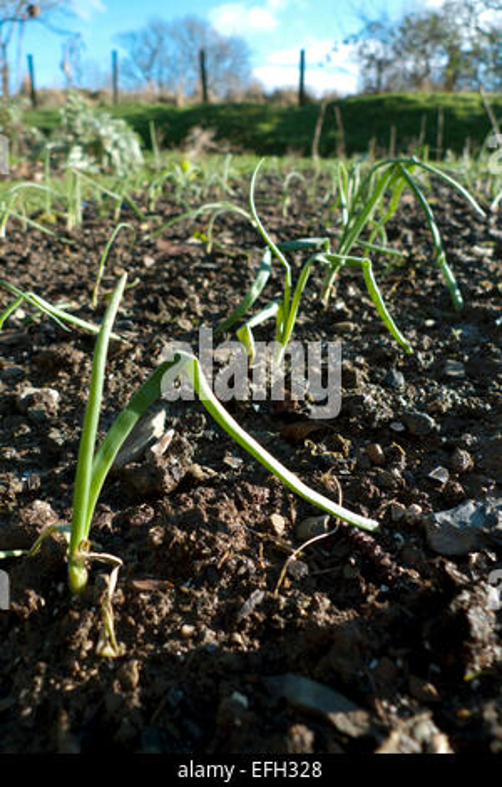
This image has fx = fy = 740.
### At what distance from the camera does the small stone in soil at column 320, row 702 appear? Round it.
13 in.

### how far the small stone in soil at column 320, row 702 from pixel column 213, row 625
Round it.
3 in.

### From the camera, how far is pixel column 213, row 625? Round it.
14 in.

